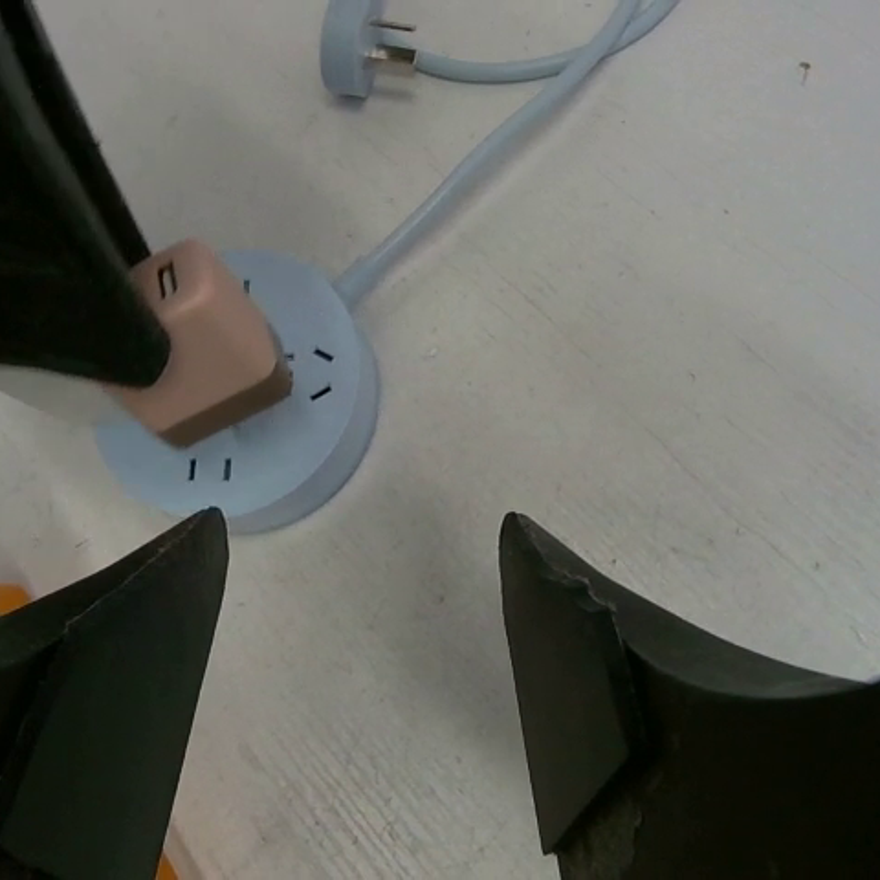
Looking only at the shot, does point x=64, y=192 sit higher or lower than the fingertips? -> In the shot, point x=64, y=192 appears higher than the fingertips.
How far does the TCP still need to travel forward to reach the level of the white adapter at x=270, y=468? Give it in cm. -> 7 centimetres or so.
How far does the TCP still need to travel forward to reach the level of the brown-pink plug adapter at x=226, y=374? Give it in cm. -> 5 centimetres or so.
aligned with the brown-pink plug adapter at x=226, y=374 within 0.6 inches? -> no
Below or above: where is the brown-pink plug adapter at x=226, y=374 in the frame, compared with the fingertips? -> The brown-pink plug adapter at x=226, y=374 appears above the fingertips in the frame.
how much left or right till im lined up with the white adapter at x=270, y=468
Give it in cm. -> Best guess: 3 centimetres left.
